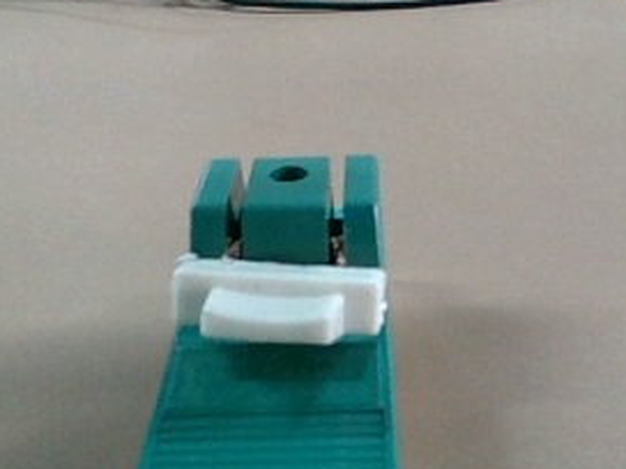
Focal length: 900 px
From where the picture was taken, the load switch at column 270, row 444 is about 14.7 cm away.
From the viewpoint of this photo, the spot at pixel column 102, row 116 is 39.1 cm away.
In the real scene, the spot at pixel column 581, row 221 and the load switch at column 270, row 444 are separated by 16.2 cm, point to point.
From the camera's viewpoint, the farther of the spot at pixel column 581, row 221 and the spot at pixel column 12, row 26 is the spot at pixel column 12, row 26.
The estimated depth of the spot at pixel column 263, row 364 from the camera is 16.4 cm.
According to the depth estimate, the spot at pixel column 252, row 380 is 16.1 cm from the camera.
